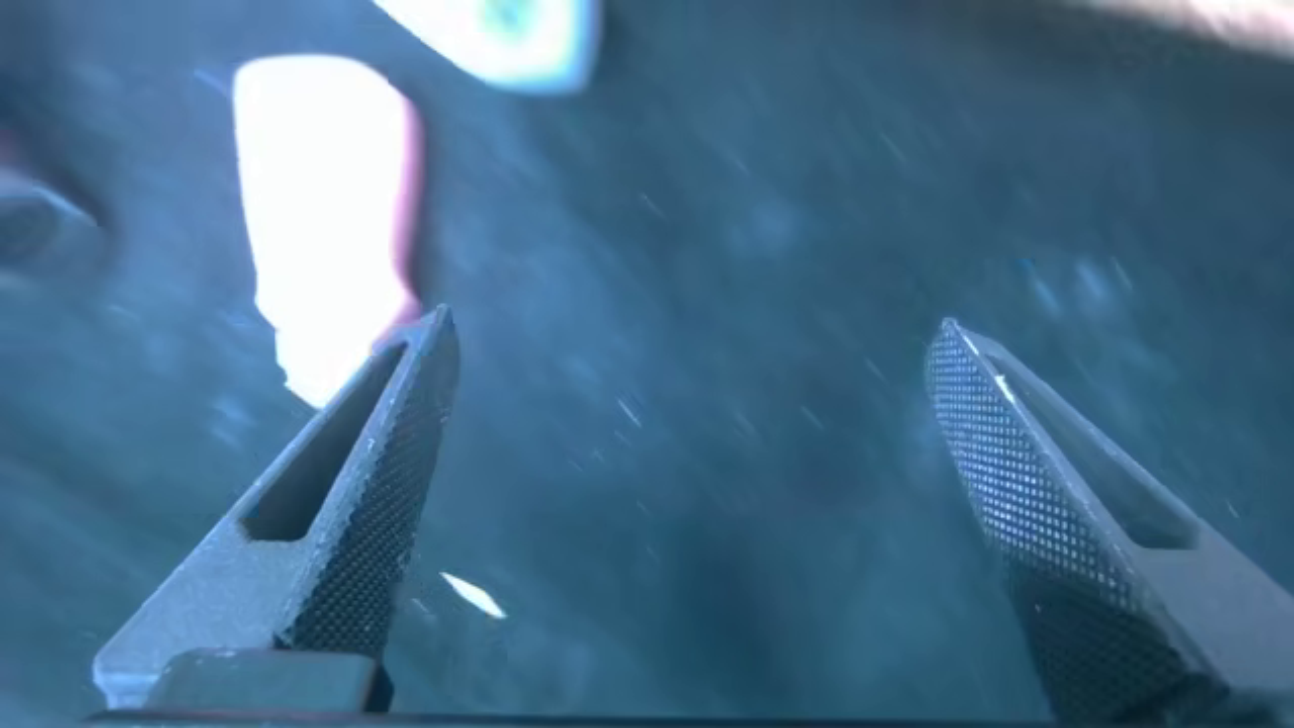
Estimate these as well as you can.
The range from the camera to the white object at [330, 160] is 232 millimeters.
